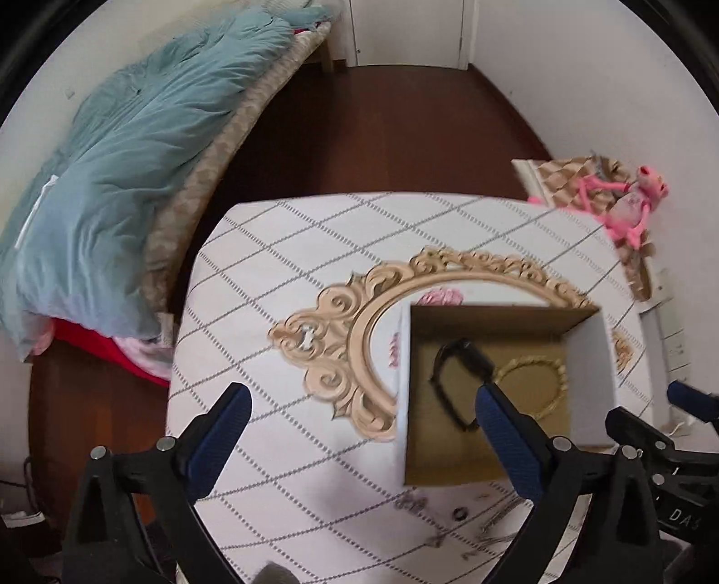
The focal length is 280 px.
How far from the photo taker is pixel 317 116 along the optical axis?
4.088 ft

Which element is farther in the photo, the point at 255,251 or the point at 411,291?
the point at 255,251

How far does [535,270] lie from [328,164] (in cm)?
96.9

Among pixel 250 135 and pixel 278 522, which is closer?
pixel 278 522

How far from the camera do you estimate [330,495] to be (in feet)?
0.616

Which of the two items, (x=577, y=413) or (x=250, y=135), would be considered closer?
(x=577, y=413)

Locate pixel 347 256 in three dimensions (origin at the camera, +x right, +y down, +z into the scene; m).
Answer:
(-0.012, -0.037, 0.290)

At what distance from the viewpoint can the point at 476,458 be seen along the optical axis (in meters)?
0.191

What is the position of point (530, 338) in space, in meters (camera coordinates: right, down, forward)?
(0.161, 0.042, 0.225)

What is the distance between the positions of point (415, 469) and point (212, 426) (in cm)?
17.2

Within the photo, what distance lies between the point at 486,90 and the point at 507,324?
1.962 metres

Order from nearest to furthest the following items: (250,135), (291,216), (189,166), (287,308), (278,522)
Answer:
(278,522) → (287,308) → (291,216) → (189,166) → (250,135)

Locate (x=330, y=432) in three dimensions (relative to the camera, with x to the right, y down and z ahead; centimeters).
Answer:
(-2.5, 11.9, 21.4)

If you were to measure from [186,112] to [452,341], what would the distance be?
560 mm

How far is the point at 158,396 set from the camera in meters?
0.680

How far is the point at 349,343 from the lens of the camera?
249 mm

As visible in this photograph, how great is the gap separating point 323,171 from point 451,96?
1027mm

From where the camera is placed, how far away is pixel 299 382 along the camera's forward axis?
0.772 feet

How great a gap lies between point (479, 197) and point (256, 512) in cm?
42.5

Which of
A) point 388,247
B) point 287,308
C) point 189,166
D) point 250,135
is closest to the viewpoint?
point 287,308

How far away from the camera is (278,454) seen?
20.6cm

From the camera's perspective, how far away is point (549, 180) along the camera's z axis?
2.019 feet

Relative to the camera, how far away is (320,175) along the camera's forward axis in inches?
39.92
